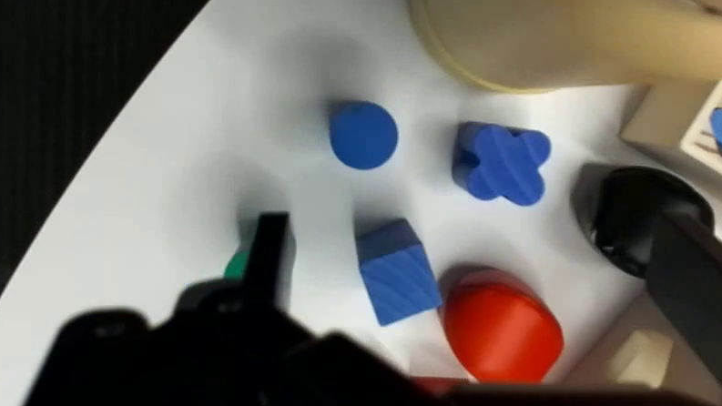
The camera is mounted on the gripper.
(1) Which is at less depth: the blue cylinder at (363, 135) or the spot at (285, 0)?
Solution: The blue cylinder at (363, 135).
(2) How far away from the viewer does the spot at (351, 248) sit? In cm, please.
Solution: 35.1 centimeters.
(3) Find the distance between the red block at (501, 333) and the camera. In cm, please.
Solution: 31.5 centimeters.
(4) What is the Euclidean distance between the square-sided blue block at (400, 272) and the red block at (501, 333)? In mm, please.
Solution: 60 millimeters.
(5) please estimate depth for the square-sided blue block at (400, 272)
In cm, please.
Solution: 29.3 centimeters.
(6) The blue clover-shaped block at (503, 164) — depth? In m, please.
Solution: 0.308 meters.
